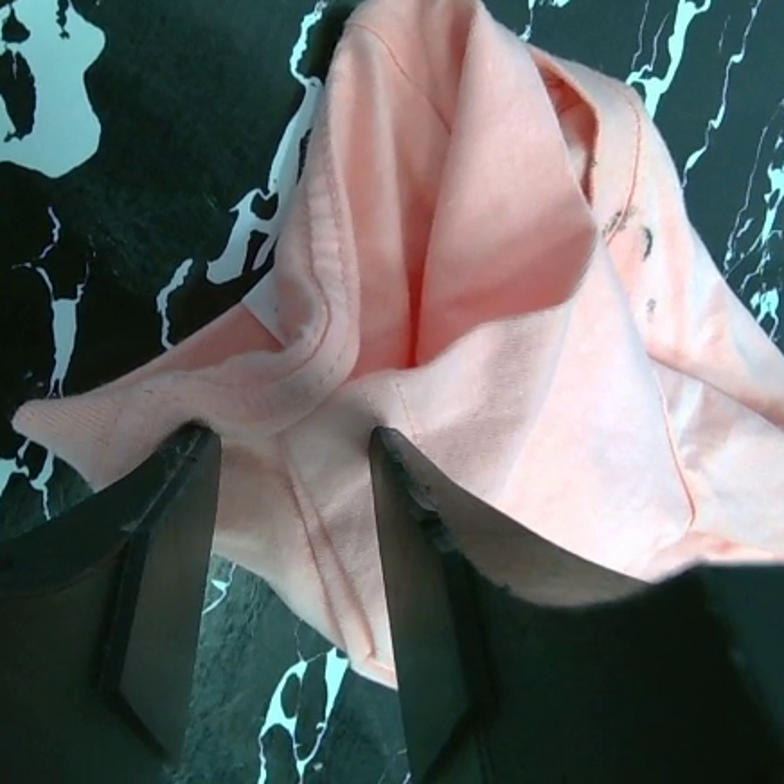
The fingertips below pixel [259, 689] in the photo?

no

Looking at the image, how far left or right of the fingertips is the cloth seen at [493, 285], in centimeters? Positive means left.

-4.5

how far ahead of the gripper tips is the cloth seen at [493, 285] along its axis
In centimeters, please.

3.5

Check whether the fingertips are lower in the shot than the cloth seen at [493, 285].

yes

